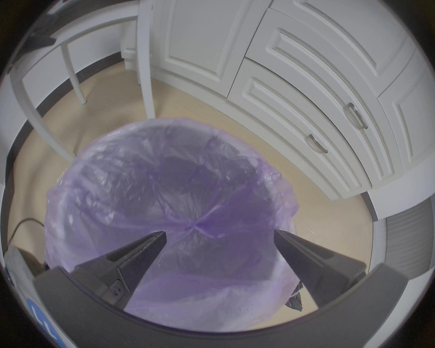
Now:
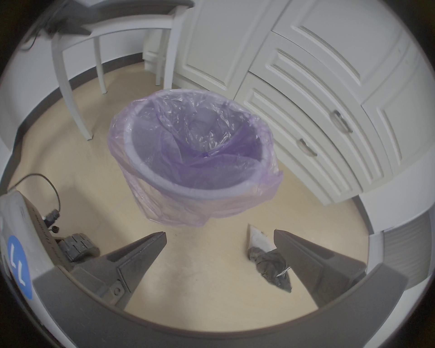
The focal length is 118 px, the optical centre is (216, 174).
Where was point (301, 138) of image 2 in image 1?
[310, 134]
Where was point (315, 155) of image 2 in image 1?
[325, 152]
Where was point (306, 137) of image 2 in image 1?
[316, 132]
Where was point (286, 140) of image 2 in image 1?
[293, 136]
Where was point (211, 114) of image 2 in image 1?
moved
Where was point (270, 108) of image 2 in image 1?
[274, 101]
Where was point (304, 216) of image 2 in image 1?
[313, 216]
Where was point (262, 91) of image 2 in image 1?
[263, 81]
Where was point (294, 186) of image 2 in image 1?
[302, 185]
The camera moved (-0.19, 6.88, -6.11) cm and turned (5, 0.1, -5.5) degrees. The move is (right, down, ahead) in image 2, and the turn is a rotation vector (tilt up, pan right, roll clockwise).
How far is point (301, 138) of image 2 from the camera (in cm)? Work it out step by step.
In image 1: (310, 134)
Lens distortion: too large to triangulate
Estimated depth ≈ 42.7 cm
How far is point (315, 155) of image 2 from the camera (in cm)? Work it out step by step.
In image 1: (325, 152)
Lens distortion: too large to triangulate
Estimated depth ≈ 42.2 cm
